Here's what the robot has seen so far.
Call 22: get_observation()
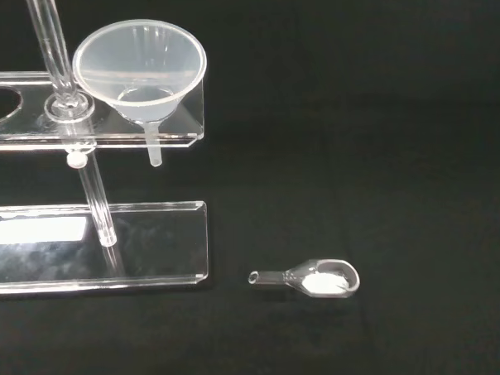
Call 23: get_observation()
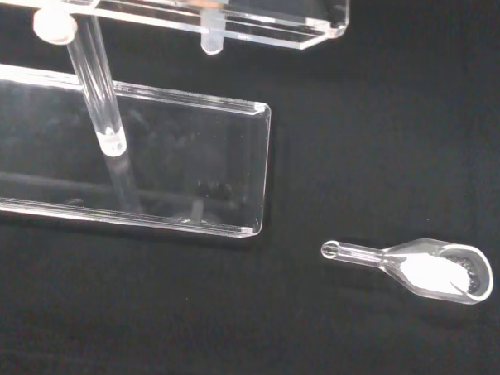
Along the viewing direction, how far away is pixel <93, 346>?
Approximately 28.5 centimeters.

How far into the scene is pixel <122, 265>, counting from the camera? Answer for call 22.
Approximately 50.0 centimeters.

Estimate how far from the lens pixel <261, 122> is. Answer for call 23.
Approximately 35.1 centimeters.

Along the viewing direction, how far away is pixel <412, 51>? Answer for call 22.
Approximately 76.9 centimeters.

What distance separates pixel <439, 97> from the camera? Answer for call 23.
Approximately 37.8 centimeters.

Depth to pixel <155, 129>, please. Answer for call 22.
Approximately 36.4 centimeters.

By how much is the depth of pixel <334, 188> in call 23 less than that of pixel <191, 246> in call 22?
18.0 centimeters.

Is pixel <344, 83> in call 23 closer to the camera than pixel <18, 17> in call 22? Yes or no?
Yes.

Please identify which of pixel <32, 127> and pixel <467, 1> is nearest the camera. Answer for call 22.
Pixel <32, 127>.

